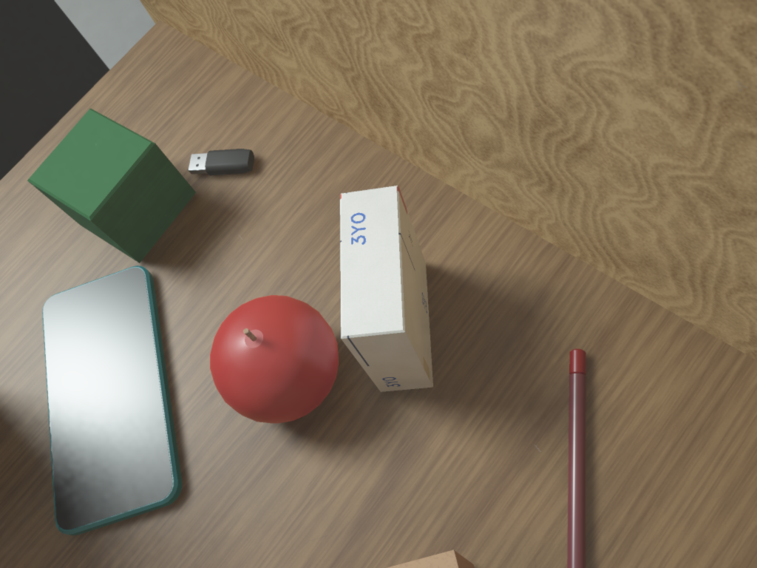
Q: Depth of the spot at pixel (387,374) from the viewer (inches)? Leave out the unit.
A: 13.8
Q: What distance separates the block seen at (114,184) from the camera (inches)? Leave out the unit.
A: 15.7
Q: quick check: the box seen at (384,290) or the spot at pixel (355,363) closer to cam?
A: box seen at (384,290)
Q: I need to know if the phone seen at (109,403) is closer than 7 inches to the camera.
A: No
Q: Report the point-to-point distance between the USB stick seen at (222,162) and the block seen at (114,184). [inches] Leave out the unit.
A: 2.8
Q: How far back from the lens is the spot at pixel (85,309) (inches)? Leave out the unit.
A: 16.8
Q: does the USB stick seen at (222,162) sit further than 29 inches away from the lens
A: No
